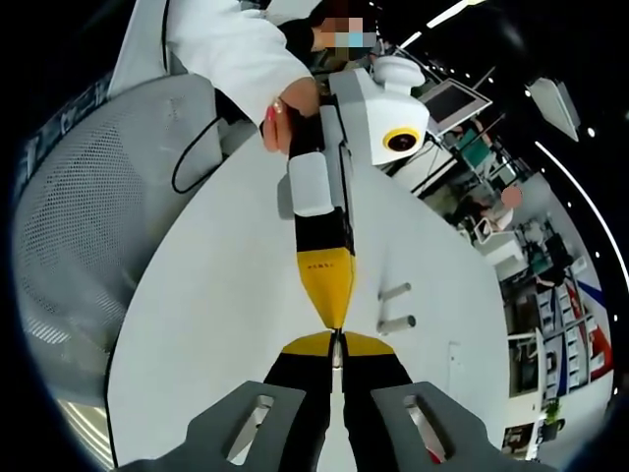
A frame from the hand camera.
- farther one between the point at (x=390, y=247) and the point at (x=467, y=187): the point at (x=467, y=187)
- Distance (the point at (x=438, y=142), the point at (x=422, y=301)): 48.7 cm
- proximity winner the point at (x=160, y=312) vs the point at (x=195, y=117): the point at (x=160, y=312)
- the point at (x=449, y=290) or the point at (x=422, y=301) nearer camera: the point at (x=422, y=301)
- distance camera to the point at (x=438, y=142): 53.8 cm
